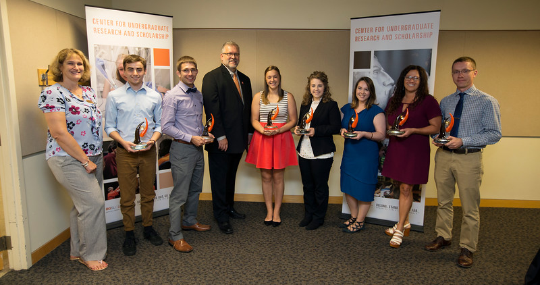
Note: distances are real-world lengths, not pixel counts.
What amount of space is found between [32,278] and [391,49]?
4.01m

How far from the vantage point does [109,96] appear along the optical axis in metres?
2.90

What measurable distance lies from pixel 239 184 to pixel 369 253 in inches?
84.5

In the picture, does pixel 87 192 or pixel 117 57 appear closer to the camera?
pixel 87 192

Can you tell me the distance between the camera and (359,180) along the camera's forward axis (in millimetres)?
3488

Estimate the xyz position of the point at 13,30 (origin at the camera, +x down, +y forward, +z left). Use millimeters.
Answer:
(-906, 2658, 2079)

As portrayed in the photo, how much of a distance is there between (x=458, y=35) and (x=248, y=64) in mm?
2772

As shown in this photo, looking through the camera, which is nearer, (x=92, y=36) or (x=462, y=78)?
(x=462, y=78)

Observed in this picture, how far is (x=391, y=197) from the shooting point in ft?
12.5

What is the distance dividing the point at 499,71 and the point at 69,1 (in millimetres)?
5204

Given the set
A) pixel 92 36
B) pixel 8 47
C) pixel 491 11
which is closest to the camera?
pixel 8 47

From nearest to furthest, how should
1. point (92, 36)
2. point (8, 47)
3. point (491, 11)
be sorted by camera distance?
1. point (8, 47)
2. point (92, 36)
3. point (491, 11)

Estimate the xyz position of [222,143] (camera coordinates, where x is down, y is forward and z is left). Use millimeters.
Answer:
(10, 3293, 478)

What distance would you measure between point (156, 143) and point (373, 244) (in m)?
2.69

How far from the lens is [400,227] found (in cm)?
339

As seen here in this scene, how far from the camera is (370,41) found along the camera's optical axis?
3.69 m

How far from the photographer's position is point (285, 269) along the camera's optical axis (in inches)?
111

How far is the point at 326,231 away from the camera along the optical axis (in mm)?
3629

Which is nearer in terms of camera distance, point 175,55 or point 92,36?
point 92,36

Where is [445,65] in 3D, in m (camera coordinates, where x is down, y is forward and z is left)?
(-1.01, 4.32, -2.31)

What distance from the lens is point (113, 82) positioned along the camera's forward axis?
11.6 ft

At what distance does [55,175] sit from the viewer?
8.56 ft

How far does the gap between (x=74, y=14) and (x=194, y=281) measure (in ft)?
9.92
